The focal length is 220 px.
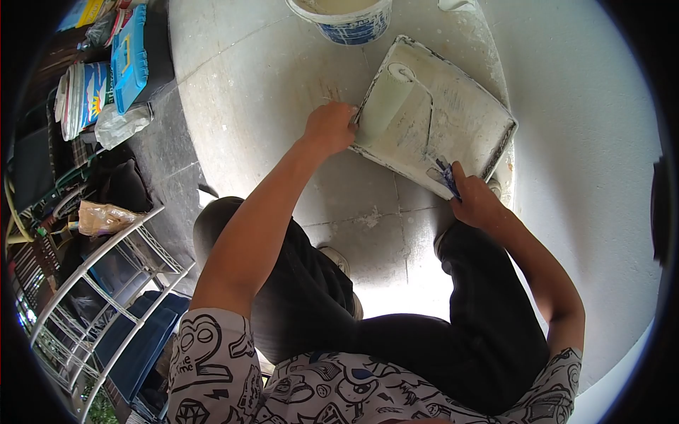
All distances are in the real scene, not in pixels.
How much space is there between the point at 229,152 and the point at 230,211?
38.7cm

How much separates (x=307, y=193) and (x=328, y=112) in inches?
12.03

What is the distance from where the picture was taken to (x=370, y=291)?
2.429 feet

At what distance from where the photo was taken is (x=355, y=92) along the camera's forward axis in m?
0.46

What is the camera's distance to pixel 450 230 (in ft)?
1.67

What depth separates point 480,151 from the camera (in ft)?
1.42

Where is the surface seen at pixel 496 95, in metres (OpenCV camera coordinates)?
(0.406, -0.294, 0.380)

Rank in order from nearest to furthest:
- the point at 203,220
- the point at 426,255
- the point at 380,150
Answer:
1. the point at 203,220
2. the point at 380,150
3. the point at 426,255

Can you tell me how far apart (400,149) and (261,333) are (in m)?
0.48

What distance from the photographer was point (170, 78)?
48.0 centimetres

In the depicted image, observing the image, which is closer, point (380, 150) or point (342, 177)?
point (380, 150)

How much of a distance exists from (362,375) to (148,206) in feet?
3.83

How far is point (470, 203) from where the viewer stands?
0.32m

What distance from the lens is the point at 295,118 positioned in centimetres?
51.3

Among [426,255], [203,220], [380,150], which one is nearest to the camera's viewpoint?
[203,220]

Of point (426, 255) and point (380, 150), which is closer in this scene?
point (380, 150)

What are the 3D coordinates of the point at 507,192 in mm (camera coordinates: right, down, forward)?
(494, -55, 483)

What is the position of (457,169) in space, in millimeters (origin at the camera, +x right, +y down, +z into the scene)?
(218, -77, 343)

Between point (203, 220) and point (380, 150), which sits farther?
point (380, 150)

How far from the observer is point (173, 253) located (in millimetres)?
952

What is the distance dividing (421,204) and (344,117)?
0.34 metres

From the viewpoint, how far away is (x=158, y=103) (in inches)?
21.95

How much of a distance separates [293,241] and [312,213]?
0.28 metres
